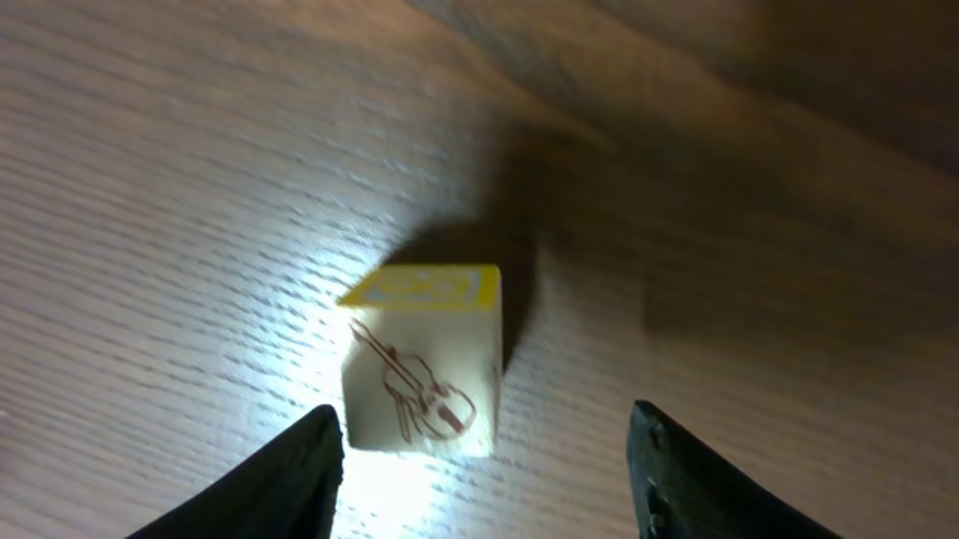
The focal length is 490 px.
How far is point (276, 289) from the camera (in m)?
0.12
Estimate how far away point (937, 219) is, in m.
0.10
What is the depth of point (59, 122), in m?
0.12
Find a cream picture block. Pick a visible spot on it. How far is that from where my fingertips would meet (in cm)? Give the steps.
Where the fingertips would meet: at (474, 446), depth: about 9.5 cm
Cream picture block: at (421, 309), depth: about 8.7 cm
Ahead = object depth - fingertip depth = 8.7 - 9.5 = -0.8 cm
Right of the fingertips: about -0.9 cm
Down from the fingertips: about -2.7 cm
Distance = sqrt(ahead^2 + right^2 + down^2) = sqrt((-0.8)^2 + (-0.9)^2 + (-2.7)^2) = 3.0 cm
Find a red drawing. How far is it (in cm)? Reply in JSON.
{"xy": [435, 406], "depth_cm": 8.9}
